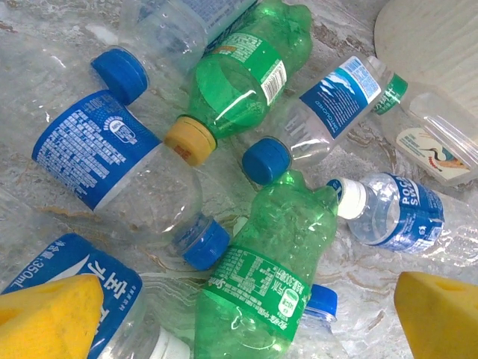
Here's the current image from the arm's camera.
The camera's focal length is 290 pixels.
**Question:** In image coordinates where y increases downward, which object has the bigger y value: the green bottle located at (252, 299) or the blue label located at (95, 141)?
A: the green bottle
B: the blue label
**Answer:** A

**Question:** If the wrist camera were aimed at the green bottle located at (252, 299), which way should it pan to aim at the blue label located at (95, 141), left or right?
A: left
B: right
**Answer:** A

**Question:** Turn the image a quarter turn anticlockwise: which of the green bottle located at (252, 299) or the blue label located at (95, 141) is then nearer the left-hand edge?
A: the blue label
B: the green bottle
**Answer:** A

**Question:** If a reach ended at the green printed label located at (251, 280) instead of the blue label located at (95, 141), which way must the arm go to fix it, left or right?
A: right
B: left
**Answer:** B

